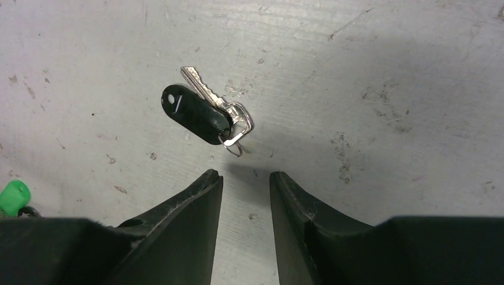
fingertips → the silver key at (233, 108)	38 millimetres
